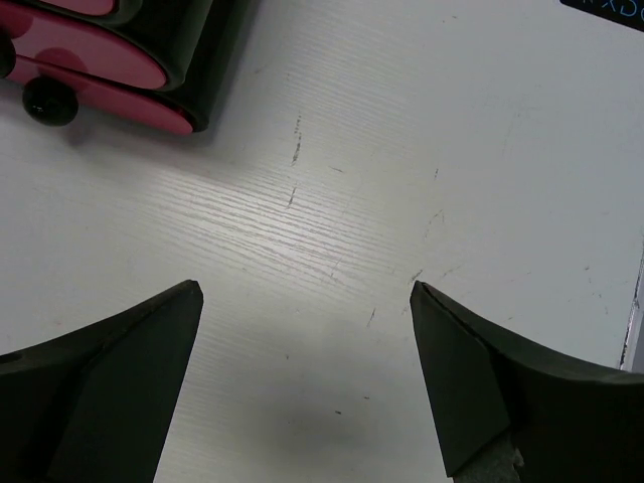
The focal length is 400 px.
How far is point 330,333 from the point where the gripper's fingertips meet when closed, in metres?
0.14

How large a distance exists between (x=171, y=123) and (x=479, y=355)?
0.800 ft

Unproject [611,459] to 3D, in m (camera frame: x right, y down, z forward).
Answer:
(0.039, 0.029, 0.053)

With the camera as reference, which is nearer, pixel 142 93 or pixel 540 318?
pixel 142 93

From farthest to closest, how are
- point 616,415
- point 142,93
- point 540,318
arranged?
point 540,318 > point 142,93 > point 616,415

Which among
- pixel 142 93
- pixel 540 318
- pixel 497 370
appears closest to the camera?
pixel 497 370

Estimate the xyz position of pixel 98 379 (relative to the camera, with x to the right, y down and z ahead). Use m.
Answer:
(-0.047, 0.028, 0.082)

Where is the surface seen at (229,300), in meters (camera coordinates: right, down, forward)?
(-0.065, 0.037, 0.276)

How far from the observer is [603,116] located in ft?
1.01

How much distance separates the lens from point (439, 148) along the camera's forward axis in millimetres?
297

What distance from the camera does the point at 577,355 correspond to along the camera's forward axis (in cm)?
28.5

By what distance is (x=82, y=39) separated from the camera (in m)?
0.18

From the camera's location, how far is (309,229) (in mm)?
284

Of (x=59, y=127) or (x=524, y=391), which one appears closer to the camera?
(x=524, y=391)

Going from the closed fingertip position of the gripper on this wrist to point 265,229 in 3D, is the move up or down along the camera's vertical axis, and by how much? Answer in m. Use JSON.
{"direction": "up", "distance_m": 0.029}

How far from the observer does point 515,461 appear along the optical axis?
0.241 feet

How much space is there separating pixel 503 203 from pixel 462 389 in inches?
9.12

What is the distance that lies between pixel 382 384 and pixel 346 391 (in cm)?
2.6

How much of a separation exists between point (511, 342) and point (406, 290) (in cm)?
19.5

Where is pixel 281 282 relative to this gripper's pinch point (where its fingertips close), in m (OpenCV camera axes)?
(-0.023, 0.008, 0.130)

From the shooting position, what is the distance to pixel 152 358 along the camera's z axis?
0.11m

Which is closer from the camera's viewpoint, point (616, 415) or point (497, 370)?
point (616, 415)

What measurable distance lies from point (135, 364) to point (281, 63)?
0.858 feet

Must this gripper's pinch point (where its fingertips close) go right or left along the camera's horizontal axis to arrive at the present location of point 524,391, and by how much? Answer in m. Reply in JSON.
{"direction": "right", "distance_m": 0.042}

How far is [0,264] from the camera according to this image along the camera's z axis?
270mm

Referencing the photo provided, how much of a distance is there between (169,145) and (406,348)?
0.22m

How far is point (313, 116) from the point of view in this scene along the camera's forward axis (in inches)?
11.58
